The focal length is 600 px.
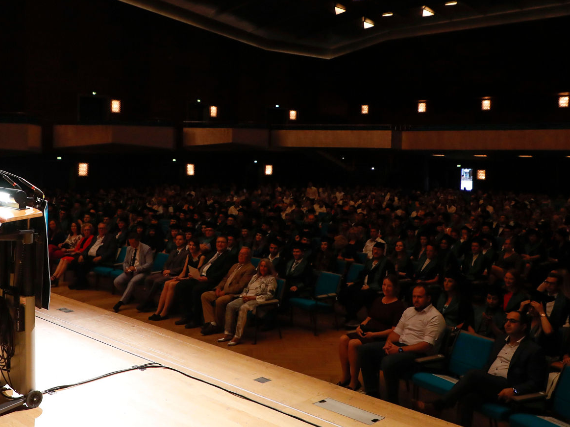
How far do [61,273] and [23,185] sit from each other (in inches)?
230

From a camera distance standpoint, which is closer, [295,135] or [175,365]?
[175,365]

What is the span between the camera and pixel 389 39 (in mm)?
25323

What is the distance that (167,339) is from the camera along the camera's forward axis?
412 centimetres

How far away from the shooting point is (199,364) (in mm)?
3551

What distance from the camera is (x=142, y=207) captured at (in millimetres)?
13697

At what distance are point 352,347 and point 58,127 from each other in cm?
1457

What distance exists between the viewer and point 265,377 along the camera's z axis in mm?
3410

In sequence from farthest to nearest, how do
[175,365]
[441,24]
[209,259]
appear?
[441,24]
[209,259]
[175,365]

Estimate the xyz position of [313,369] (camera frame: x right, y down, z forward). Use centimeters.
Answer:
(26, 141, 547)

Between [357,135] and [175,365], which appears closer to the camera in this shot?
[175,365]

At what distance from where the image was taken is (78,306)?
4.95 metres

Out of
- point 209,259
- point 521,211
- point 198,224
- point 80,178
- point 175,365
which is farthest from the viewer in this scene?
point 80,178

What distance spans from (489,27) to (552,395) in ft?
72.1

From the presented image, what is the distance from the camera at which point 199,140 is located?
19.6 meters

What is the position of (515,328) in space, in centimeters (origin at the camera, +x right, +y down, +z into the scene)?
(155, 78, 420)

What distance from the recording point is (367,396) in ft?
10.9

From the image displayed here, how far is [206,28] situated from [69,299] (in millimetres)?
18650

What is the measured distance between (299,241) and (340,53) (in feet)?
68.5

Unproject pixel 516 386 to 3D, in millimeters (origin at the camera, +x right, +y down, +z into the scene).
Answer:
(1468, 1101, 3962)

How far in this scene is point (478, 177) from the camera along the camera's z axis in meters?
24.2

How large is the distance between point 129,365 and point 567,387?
267 centimetres

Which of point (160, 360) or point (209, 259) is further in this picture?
point (209, 259)
